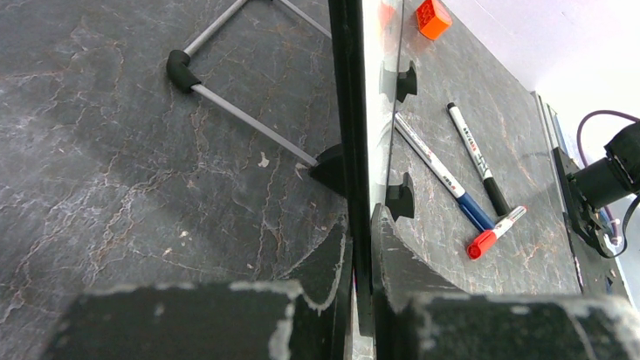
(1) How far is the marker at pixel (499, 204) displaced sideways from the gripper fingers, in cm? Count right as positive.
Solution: +13.4
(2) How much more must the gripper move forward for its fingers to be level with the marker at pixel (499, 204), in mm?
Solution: 131
